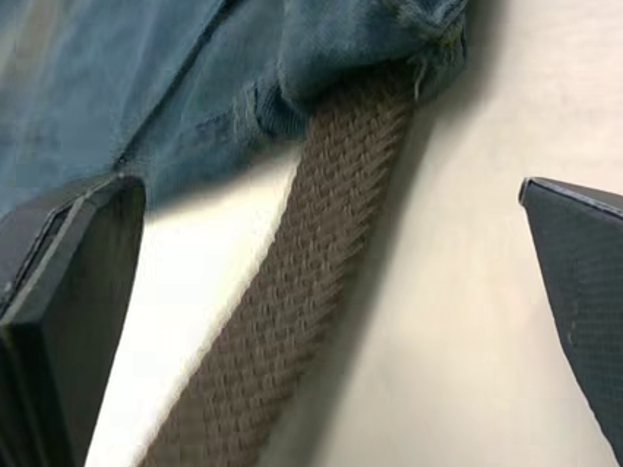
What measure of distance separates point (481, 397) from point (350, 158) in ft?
0.206

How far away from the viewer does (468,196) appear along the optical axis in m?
0.128

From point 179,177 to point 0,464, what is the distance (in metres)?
0.152

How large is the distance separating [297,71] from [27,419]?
0.107 metres

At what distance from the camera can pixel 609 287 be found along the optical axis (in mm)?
78

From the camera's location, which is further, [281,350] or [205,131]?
[205,131]

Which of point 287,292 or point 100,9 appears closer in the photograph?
point 287,292

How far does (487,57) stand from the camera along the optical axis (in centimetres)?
13.5

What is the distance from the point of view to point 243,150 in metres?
0.181

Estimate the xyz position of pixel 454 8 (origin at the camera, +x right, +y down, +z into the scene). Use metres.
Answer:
(0.034, -0.054, 0.135)

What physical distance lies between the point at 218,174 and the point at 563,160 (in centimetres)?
11.2

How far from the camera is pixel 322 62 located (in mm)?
142

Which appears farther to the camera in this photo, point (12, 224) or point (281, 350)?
point (281, 350)

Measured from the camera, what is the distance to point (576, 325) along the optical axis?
88 mm

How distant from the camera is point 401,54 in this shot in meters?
0.139

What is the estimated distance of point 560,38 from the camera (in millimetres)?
125

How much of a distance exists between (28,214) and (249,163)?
11.4 centimetres

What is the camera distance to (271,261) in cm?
14.4

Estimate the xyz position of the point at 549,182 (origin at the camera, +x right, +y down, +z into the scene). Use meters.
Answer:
(0.039, -0.009, 0.095)

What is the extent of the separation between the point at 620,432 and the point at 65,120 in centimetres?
27.7

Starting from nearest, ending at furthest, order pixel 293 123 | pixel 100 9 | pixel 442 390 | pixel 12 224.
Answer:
pixel 12 224
pixel 442 390
pixel 293 123
pixel 100 9

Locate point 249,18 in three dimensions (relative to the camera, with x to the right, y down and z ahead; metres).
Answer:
(-0.023, -0.077, 0.200)

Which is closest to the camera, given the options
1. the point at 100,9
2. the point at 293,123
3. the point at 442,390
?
the point at 442,390
